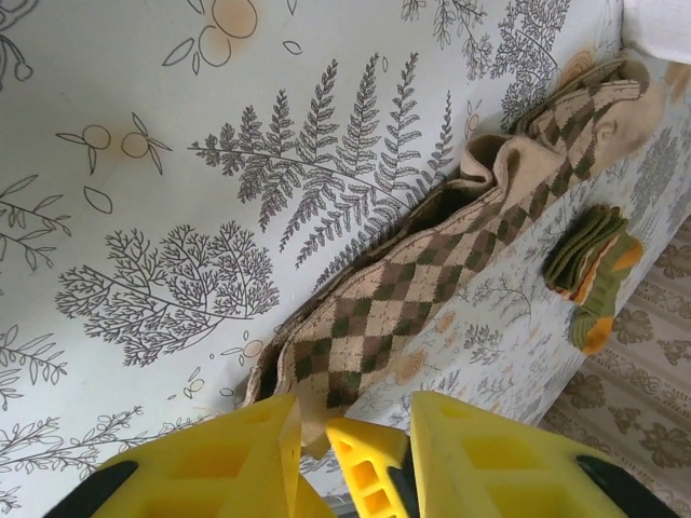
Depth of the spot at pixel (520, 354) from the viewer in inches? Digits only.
17.4
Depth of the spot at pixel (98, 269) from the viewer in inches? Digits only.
4.7
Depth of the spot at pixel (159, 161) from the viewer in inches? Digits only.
4.6
